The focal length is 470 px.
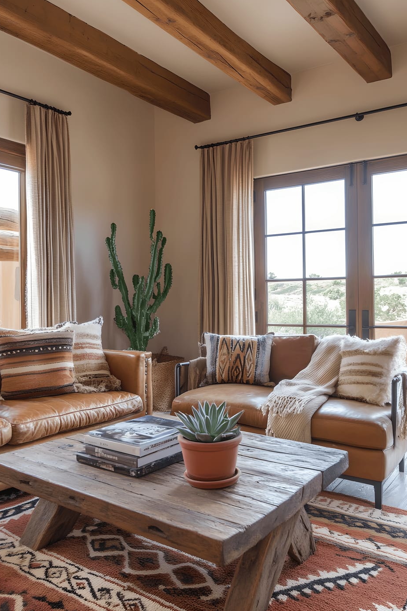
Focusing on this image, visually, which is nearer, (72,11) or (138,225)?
(72,11)

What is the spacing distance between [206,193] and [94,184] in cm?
104

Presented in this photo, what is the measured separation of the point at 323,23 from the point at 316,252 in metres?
1.75

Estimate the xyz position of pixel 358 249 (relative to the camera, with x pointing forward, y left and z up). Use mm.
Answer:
(3821, -1270, 455)

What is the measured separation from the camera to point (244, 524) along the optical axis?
1152 millimetres

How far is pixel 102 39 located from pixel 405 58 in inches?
89.6

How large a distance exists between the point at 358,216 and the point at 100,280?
230cm

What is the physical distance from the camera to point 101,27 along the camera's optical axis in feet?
11.2

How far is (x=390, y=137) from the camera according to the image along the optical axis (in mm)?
3623

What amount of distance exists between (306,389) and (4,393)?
5.55 feet

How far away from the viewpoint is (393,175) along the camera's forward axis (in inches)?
146

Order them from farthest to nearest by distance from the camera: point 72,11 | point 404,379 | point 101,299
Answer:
point 101,299 → point 72,11 → point 404,379

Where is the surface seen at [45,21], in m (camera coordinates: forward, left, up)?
(3.03, 1.02, 1.83)

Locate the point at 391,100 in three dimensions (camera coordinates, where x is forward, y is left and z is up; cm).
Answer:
(361, -146, 159)

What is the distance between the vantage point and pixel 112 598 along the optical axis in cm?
147

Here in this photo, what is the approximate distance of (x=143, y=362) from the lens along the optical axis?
122 inches

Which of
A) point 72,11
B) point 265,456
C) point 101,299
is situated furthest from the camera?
point 101,299

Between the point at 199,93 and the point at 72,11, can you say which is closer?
the point at 72,11

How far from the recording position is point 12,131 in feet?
11.5

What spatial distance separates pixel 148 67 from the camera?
12.7ft

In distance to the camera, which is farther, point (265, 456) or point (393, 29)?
point (393, 29)

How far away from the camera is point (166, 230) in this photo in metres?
4.87

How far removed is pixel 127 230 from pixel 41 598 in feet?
11.5
